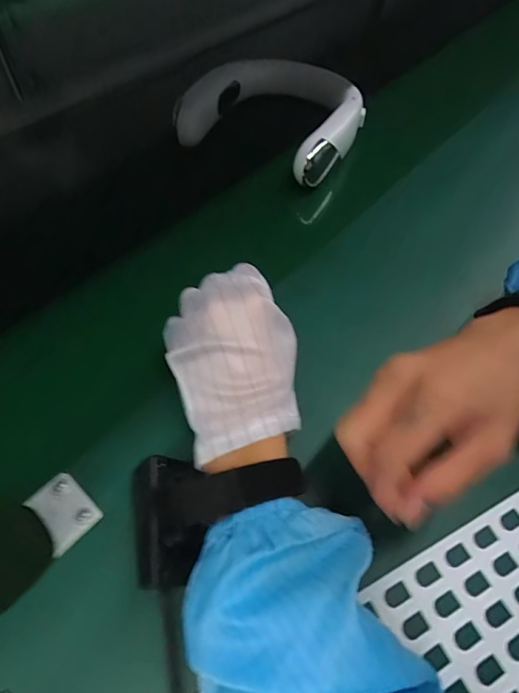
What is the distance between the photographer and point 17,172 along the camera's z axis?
123.1cm

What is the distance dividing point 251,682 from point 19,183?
4.691ft

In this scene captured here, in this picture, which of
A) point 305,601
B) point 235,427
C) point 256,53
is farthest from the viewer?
point 256,53

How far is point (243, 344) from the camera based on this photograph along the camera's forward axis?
26.0 centimetres

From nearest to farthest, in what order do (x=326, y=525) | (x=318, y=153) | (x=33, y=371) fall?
(x=326, y=525) < (x=318, y=153) < (x=33, y=371)

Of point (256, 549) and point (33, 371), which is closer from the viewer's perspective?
point (256, 549)

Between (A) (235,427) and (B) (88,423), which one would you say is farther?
(B) (88,423)

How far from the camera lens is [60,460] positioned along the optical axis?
0.624 metres

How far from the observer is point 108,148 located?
4.040ft

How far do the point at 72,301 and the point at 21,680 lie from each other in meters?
0.511

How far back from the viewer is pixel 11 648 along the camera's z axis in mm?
222

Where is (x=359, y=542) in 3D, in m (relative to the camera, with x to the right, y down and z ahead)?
(0.052, 0.103, 0.220)

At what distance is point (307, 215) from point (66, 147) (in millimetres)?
1055

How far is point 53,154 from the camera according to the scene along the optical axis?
48.69 inches

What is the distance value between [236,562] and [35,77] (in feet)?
4.290

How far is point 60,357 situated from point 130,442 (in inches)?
6.60

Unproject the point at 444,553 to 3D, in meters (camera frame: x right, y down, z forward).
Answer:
(0.113, 0.126, 0.257)

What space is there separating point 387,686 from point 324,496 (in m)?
0.127

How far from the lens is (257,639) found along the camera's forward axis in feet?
0.574

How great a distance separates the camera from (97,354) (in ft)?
2.121

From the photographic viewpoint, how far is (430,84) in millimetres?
856

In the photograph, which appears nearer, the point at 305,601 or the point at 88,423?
the point at 305,601

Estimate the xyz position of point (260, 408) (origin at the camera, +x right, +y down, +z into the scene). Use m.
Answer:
(0.001, 0.037, 0.252)
